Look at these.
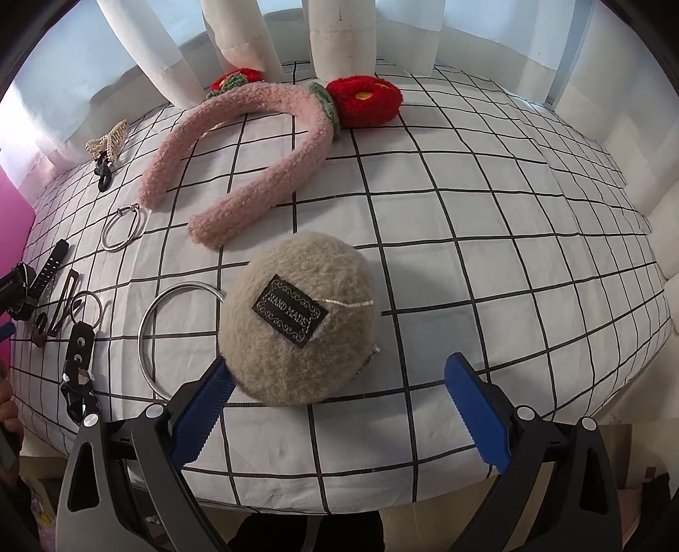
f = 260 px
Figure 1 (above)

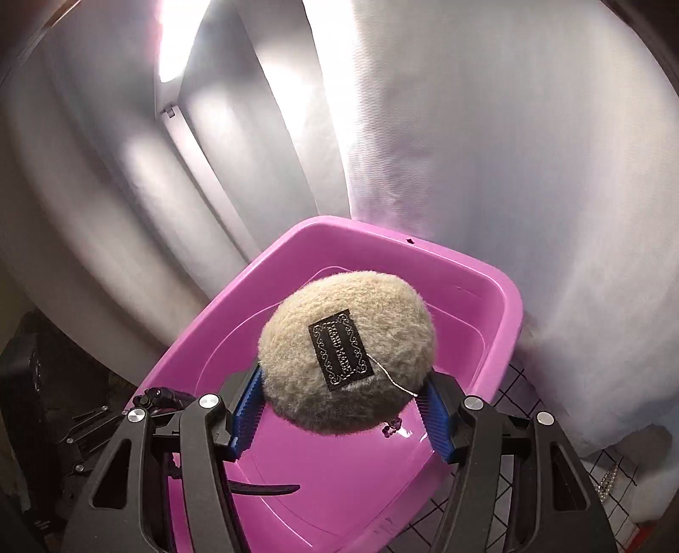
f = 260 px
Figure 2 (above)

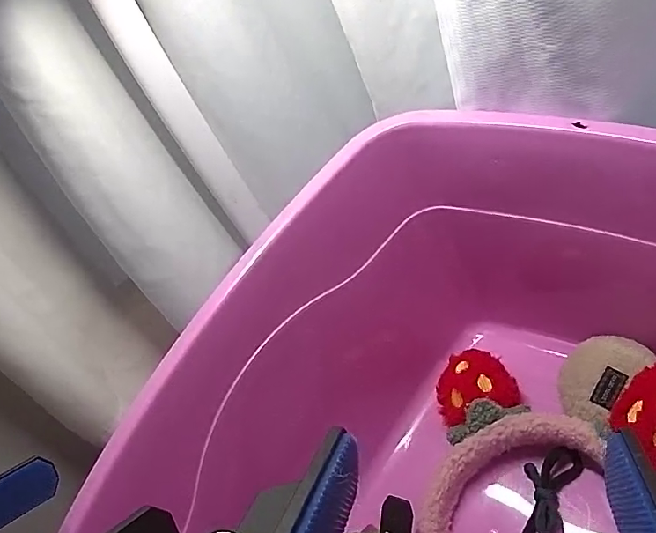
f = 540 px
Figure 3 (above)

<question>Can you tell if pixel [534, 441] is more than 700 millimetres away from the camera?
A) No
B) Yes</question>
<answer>A) No</answer>
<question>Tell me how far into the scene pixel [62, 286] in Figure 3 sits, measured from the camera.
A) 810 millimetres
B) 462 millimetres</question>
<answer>B) 462 millimetres</answer>
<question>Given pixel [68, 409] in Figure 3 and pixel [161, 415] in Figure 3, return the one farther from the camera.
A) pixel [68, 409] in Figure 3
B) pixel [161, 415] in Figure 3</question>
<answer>A) pixel [68, 409] in Figure 3</answer>
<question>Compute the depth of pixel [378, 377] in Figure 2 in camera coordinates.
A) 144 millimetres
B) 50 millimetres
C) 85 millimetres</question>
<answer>C) 85 millimetres</answer>
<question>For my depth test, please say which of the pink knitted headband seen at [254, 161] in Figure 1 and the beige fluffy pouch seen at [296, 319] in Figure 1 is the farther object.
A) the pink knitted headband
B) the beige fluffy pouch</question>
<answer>A) the pink knitted headband</answer>
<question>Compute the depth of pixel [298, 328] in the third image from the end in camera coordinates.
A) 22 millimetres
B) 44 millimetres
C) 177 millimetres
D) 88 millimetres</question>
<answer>D) 88 millimetres</answer>
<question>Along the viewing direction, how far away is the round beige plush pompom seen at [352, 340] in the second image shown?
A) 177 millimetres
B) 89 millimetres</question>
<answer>B) 89 millimetres</answer>
